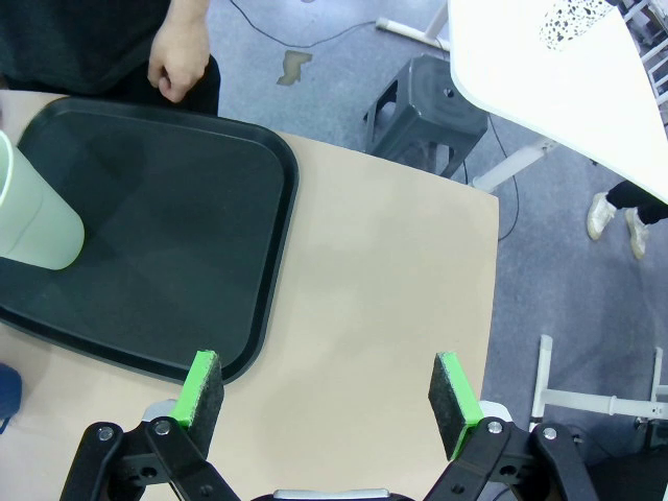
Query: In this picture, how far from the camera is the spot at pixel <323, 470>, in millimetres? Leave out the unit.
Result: 340
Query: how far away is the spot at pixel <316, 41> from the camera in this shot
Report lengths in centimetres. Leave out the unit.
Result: 139.4
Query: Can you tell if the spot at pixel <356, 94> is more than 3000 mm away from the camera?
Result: no
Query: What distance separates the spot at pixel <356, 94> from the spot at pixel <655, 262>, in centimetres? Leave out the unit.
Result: 184.3
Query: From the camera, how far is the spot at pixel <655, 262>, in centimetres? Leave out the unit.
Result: 156.3
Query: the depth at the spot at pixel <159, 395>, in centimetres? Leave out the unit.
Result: 32.1
